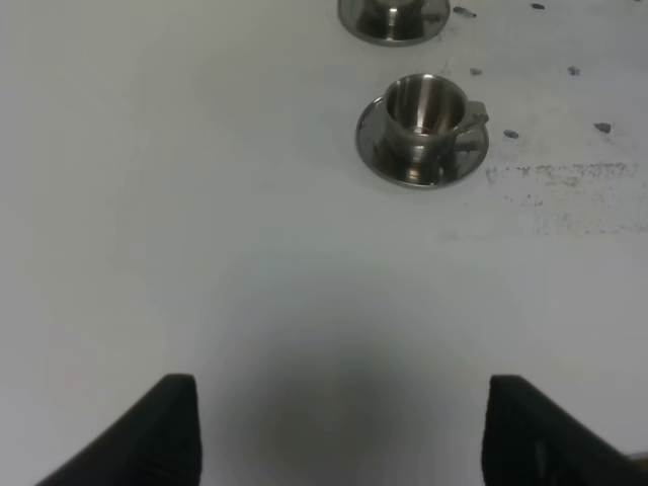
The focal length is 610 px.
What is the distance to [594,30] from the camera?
52.3cm

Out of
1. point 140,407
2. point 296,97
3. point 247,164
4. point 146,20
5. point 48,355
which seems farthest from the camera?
point 146,20

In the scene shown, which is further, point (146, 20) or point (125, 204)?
point (146, 20)

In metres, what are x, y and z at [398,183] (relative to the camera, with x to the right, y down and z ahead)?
(0.049, -0.045, 0.434)

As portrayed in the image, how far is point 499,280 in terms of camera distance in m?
0.40

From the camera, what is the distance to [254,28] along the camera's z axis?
20.57 inches

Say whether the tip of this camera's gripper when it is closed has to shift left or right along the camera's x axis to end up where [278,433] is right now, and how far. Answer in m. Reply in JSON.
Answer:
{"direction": "left", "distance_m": 0.032}

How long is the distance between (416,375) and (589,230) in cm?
16.1

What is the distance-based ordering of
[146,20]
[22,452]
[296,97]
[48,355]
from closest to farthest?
[22,452] < [48,355] < [296,97] < [146,20]

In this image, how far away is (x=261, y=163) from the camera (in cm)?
44.6

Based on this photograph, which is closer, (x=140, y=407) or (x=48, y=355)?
(x=140, y=407)

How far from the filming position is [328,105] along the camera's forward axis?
477 millimetres

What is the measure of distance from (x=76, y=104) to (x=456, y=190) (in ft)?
0.96

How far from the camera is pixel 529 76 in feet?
1.62

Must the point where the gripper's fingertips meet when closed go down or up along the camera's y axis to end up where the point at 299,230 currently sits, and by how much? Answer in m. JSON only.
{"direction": "up", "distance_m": 0.041}

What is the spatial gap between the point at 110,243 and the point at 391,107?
0.688 feet

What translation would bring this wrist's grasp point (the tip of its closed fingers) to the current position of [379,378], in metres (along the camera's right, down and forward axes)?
(0.026, 0.047, 0.238)

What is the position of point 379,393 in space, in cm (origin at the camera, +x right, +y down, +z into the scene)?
(2.9, 8.5, 35.7)

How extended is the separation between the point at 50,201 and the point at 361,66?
258 mm

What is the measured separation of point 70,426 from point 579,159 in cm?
37.9

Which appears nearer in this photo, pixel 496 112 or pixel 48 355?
pixel 48 355

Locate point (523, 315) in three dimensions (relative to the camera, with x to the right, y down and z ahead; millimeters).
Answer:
(121, 43, 383)

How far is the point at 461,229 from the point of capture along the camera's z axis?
41.7 cm

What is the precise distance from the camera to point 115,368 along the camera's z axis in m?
0.36

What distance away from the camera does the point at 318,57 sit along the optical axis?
505 millimetres

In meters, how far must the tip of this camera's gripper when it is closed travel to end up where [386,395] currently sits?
0.24

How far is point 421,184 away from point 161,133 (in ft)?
0.65
